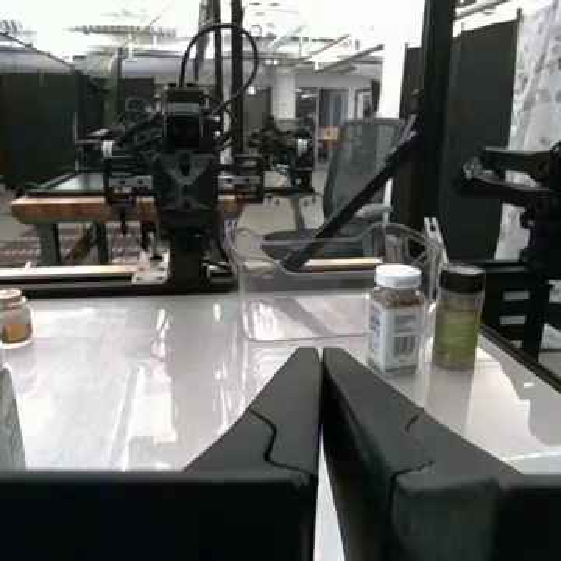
Could you tell me the width of the spice jar at x=396, y=296 (inches)?
Answer:
2.1 inches
What distance separates the spice jar at x=396, y=296 from the camera (inches)?
Answer:
19.9 inches
Report the depth value at the lid at x=463, y=278. (in inches)
Answer:
20.4 inches
